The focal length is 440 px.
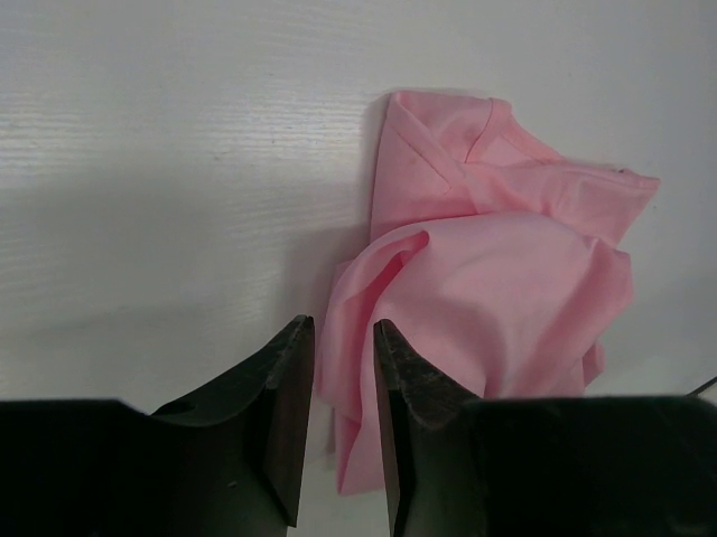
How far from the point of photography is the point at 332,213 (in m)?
0.235

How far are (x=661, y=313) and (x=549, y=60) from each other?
0.306m

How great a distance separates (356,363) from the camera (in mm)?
242

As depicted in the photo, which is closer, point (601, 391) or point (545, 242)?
point (545, 242)

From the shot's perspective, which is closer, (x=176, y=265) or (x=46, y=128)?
(x=46, y=128)

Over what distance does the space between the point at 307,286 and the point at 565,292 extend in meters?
0.181

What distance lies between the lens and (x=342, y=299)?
0.223m

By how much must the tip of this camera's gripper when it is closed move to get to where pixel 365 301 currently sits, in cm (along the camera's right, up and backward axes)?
(0.8, 0.2, -8.2)

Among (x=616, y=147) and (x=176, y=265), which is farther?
(x=616, y=147)

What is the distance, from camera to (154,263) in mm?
193

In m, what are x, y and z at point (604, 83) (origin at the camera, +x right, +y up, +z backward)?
(0.188, 0.149, -0.336)

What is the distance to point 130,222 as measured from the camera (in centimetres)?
18.6

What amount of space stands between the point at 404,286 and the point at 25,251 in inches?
6.56

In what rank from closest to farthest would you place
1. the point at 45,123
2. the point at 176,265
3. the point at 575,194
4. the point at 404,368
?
the point at 404,368 < the point at 45,123 < the point at 176,265 < the point at 575,194

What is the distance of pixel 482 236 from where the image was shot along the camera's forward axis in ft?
0.815

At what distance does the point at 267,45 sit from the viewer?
201mm

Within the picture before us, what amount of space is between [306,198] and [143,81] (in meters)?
0.087

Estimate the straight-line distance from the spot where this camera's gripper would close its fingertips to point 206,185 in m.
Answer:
0.100

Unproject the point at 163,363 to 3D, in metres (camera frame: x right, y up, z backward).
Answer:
(-0.093, -0.041, -0.203)

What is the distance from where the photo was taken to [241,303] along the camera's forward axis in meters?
0.218

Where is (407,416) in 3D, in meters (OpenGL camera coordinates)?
(0.007, -0.021, -0.066)

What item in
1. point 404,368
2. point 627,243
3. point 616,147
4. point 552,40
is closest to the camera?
point 404,368

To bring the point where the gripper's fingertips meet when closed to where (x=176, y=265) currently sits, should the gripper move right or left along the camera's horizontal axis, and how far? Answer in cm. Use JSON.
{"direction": "left", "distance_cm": 7.8}

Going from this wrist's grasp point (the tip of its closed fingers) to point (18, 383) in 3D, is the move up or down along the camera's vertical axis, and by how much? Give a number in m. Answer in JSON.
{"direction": "down", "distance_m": 0.028}

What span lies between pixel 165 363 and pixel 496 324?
0.188 meters

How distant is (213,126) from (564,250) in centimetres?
22.5

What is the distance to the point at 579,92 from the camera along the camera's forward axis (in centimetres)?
32.2
